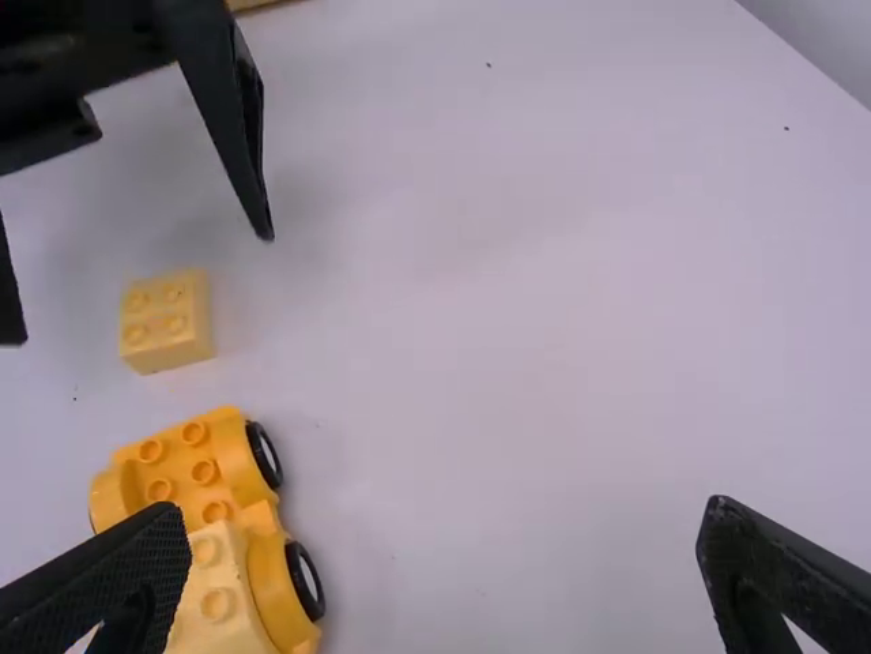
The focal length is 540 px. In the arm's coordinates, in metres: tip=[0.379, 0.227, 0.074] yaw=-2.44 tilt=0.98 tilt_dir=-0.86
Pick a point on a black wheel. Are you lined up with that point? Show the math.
Black wheel: pixel (301, 566)
Where the gripper would land if it went straight down: (447, 587)
Error right in the picture ≈ -0.050 m
Error up in the picture ≈ 0.006 m
Picture right, in the arm's axes = (cos(yaw), sin(yaw)) = (cos(-2.44), sin(-2.44)) = (-0.764, -0.645)
Picture up, in the arm's axes = (-sin(yaw), cos(yaw)) = (0.645, -0.764)
Move = error right · picture right + error up · picture up = -0.050 · (-0.764, -0.645) + 0.006 · (0.645, -0.764) = (0.042, 0.028) m
Target = tip + move = (0.379, 0.227) + (0.042, 0.028) = (0.421, 0.255) m
Length of the move = √(0.042² + 0.028²) = 0.050 m
Lined up (within 0.02 m)? 0.050 ≥ 0.02, so no
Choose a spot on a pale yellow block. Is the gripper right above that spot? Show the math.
Pale yellow block: pixel (165, 334)
Where the gripper would land if it went straight down: (447, 587)
Error right in the picture ≈ -0.117 m
Error up in the picture ≈ 0.095 m
Picture right, in the arm's axes = (cos(yaw), sin(yaw)) = (cos(-2.44), sin(-2.44)) = (-0.764, -0.645)
Picture up, in the arm's axes = (-sin(yaw), cos(yaw)) = (0.645, -0.764)
Move = error right · picture right + error up · picture up = -0.117 · (-0.764, -0.645) + 0.095 · (0.645, -0.764) = (0.151, 0.003) m
Target = tip + move = (0.379, 0.227) + (0.151, 0.003) = (0.530, 0.230) m
Length of the move = √(0.151² + 0.003²) = 0.151 m
Lined up (within 0.02 m)? 0.151 ≥ 0.02, so no
